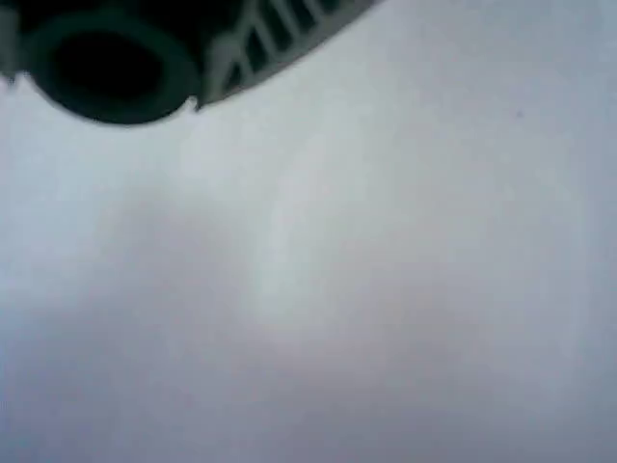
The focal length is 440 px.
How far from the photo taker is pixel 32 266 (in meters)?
0.19

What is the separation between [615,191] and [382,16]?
110 millimetres

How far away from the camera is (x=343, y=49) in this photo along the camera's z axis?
0.494ft

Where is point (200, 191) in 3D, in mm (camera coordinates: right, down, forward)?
(-41, -13, 175)

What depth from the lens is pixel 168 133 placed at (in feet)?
0.54

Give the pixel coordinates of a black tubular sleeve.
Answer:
[107, 68]

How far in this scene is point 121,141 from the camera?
6.59 inches

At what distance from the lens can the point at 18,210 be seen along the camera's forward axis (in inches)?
7.15

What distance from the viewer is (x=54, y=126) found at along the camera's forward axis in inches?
6.54

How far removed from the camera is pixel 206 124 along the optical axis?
0.536 feet

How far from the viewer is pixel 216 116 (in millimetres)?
162

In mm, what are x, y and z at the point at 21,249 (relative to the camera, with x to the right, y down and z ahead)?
(-121, 11, 189)
